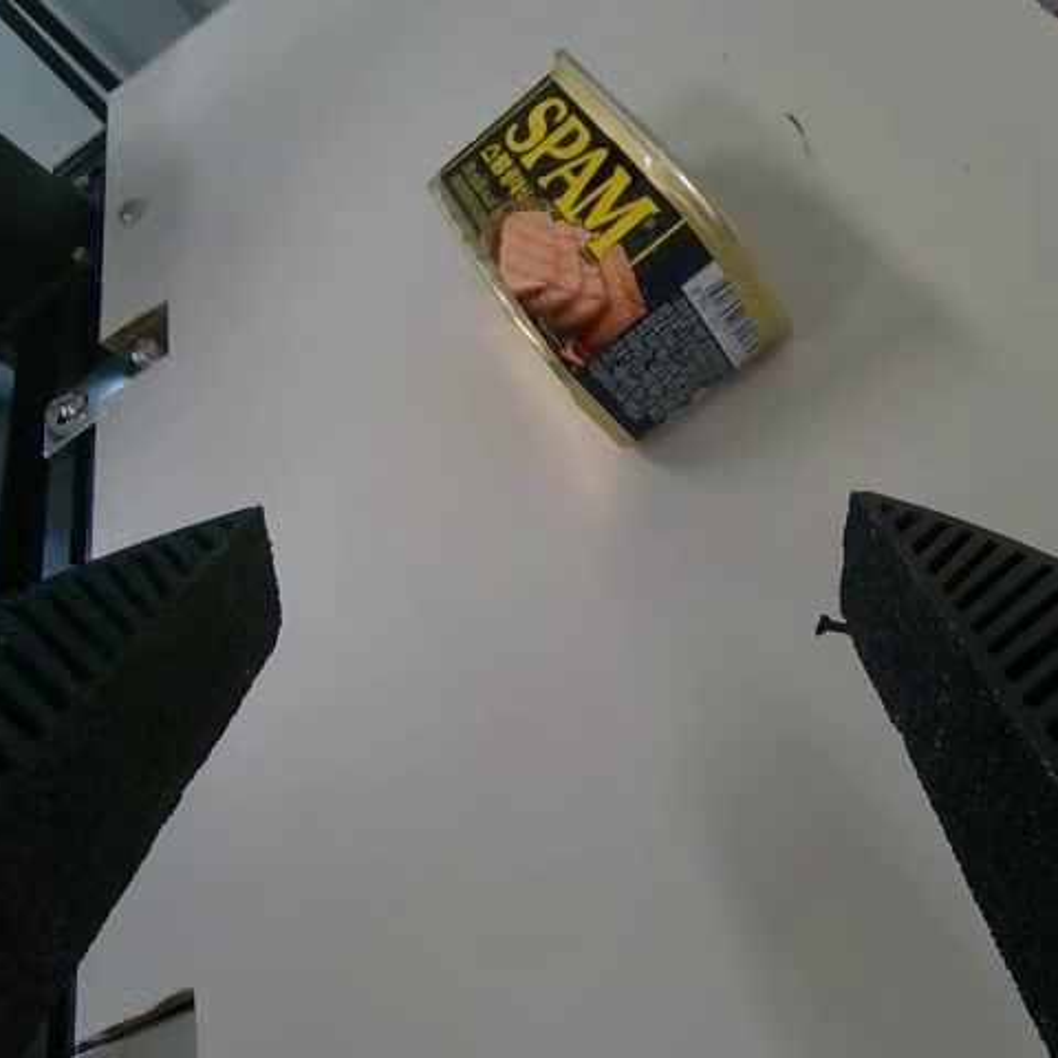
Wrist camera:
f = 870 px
- the can at [609, 258] camera depth: 18.9cm
- breadth of the can at [609, 258]: 4.8cm
